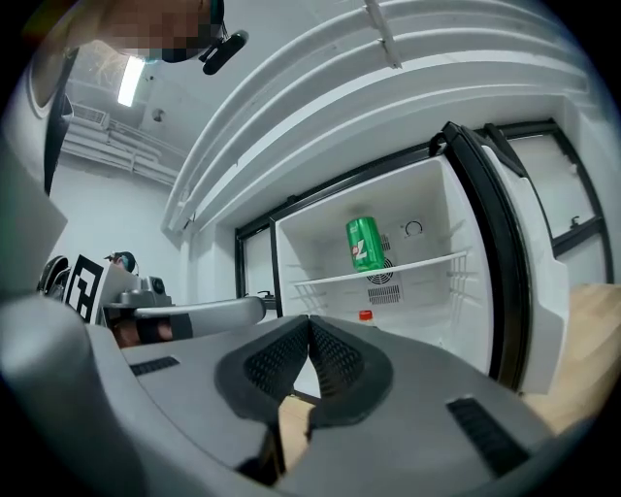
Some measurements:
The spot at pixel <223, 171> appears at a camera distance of 103.7cm.
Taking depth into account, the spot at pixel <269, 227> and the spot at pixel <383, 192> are 131.0cm apart.
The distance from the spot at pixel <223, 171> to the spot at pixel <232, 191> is 31.6cm.
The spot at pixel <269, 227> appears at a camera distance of 144.0cm.
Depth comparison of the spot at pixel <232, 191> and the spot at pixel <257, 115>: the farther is the spot at pixel <232, 191>.
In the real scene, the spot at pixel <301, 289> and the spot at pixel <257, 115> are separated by 100.4cm, point to point.
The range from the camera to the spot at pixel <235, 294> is 147.5cm.
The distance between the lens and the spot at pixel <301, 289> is 36.6cm.
